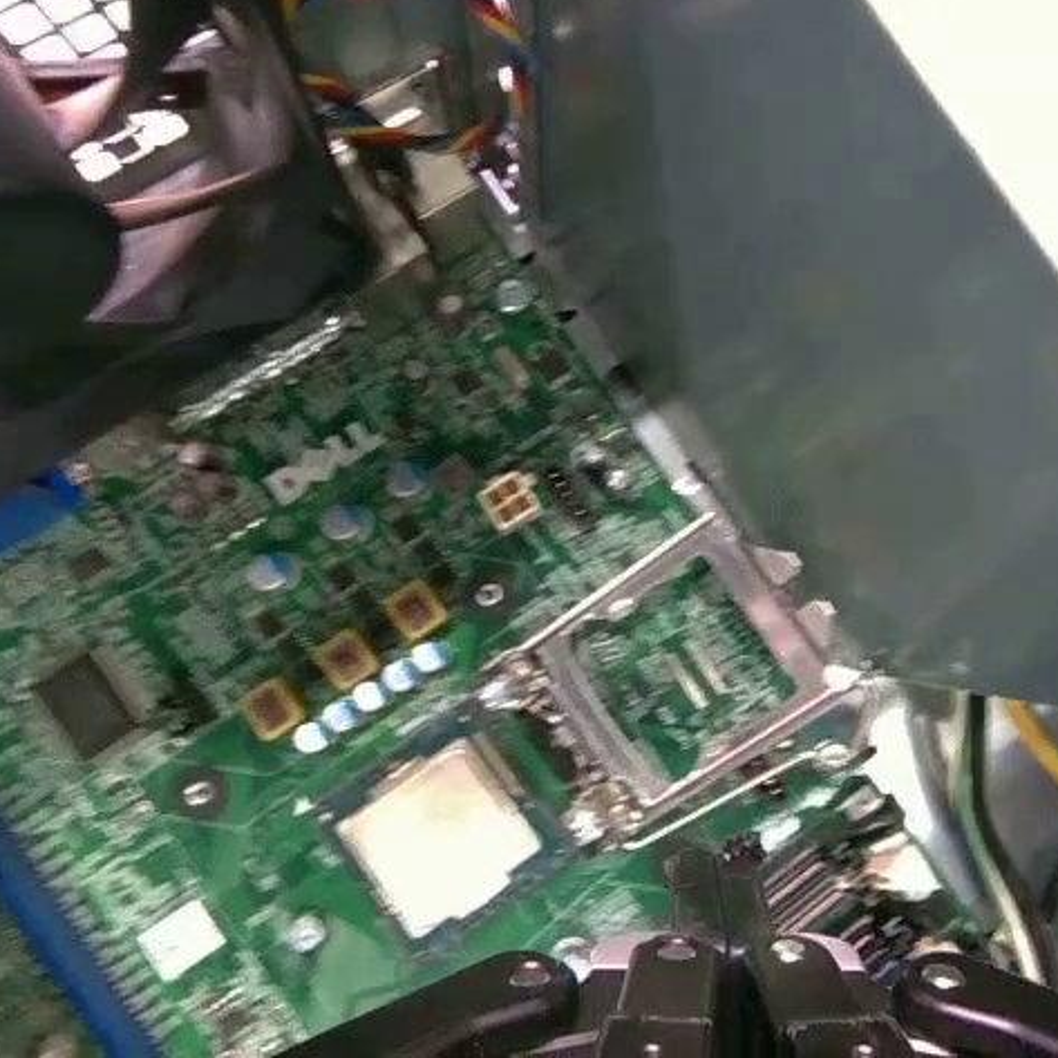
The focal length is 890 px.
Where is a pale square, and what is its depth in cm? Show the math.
Location: (444, 826)
Edges: (377, 886), (504, 790)
Span in pixels = √((504 - 377)² + (886 - 790)²) = 159 px
True span ≈ 3.4 cm
Distance = focal length · true span / span in pixels = 890 · 3.4 / 159 = 19.0 cm
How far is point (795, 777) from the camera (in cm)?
20.8
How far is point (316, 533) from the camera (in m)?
0.200
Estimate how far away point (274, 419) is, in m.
0.201
